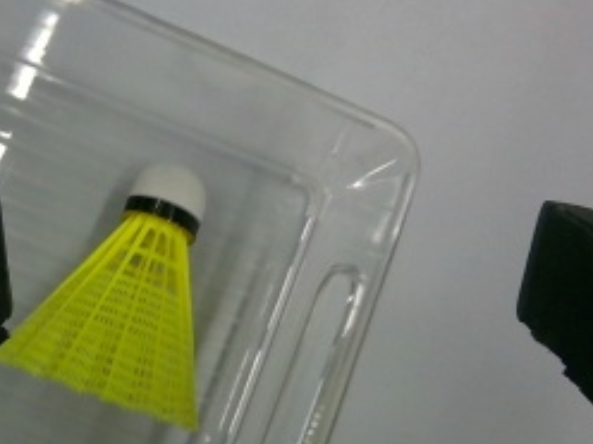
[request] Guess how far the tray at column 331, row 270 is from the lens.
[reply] 210 mm.
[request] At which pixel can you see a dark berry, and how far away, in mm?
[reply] I don't see any dark berry in this image.
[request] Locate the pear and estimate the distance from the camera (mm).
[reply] I don't see the pear anywhere in the frame.
